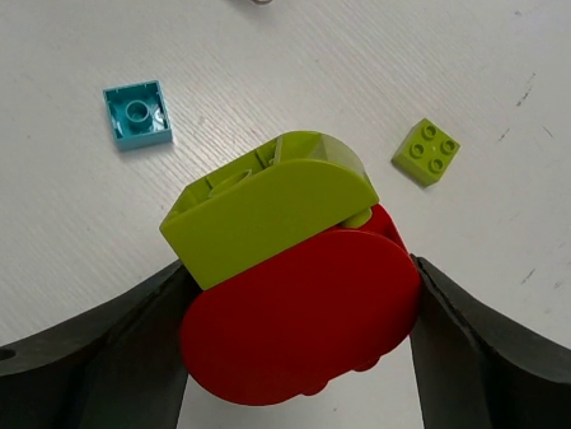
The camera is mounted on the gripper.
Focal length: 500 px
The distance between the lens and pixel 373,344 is one hundred twenty-five millimetres.
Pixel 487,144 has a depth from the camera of three hundred fifty-two millimetres.
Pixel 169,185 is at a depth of three hundred fourteen millimetres.
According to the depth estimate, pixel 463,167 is three hundred forty-six millimetres from the camera.
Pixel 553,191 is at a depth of three hundred fifty-five millimetres.
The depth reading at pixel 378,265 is one hundred eighteen millimetres.
